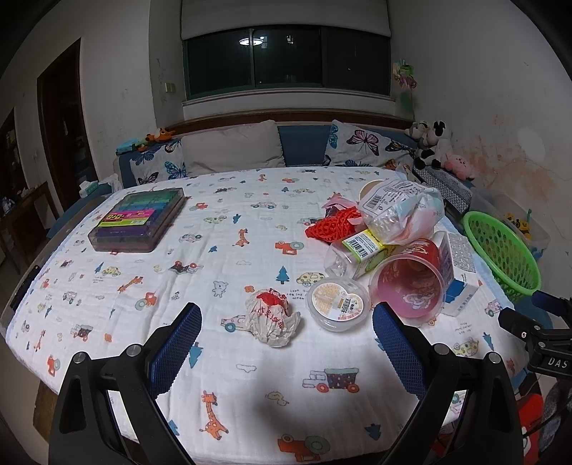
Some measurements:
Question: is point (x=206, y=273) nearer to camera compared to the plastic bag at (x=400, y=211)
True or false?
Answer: false

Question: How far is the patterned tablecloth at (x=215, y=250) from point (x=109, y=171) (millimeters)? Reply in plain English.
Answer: Measured in 3D, the distance from the patterned tablecloth at (x=215, y=250) to point (x=109, y=171) is 1822 millimeters.

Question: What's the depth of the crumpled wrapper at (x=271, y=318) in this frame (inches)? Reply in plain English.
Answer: The crumpled wrapper at (x=271, y=318) sits 8.0 inches from the camera.

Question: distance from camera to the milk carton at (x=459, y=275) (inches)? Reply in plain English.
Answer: The range from the camera to the milk carton at (x=459, y=275) is 7.7 inches.

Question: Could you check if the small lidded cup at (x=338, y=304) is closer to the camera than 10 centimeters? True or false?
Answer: false

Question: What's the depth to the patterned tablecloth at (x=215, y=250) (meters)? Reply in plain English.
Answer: Relative to the camera, the patterned tablecloth at (x=215, y=250) sits at a depth of 0.352 meters.

